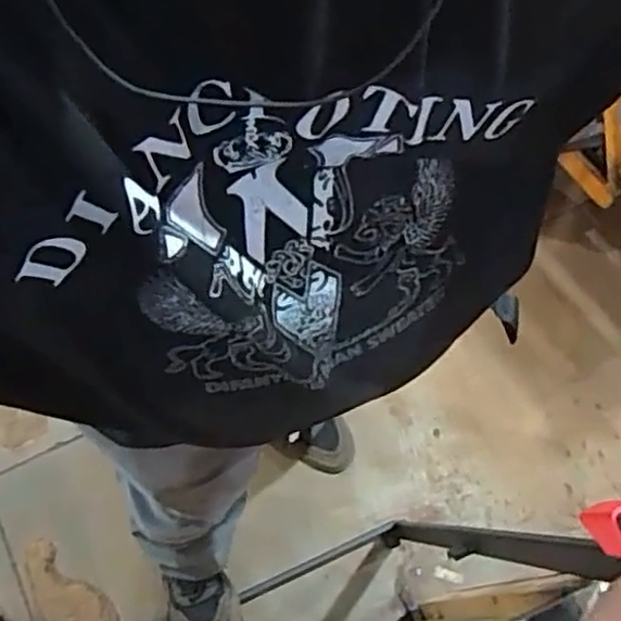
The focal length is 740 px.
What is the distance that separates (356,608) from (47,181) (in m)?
1.220

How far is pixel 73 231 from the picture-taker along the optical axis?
23.6 cm

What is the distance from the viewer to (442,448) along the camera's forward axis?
4.540 ft

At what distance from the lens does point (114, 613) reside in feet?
4.292

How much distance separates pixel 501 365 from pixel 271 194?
3.985 ft

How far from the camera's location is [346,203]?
1.045 ft

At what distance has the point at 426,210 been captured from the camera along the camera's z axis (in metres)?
0.343

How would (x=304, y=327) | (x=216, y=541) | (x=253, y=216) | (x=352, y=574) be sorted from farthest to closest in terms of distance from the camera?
(x=352, y=574) → (x=216, y=541) → (x=304, y=327) → (x=253, y=216)

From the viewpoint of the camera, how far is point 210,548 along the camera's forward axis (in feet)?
3.739

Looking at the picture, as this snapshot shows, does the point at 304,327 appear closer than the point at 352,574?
Yes

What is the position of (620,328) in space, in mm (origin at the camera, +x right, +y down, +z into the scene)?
(608, 38, 1472)

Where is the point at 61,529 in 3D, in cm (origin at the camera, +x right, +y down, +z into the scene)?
(-44.5, 39.2, 129.0)

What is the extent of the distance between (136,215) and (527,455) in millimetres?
1283

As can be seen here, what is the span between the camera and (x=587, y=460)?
1.385 meters

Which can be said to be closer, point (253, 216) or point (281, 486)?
point (253, 216)

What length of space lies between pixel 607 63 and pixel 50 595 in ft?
4.258

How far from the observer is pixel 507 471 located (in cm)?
137.3

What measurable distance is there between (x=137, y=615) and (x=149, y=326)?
109.6 cm

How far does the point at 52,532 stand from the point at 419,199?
117.7cm

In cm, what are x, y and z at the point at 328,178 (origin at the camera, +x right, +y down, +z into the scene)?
(0.7, -5.4, 30.9)

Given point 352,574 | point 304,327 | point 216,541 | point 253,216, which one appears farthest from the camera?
point 352,574

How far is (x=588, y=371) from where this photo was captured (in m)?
1.441

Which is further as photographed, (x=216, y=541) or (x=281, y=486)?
(x=281, y=486)
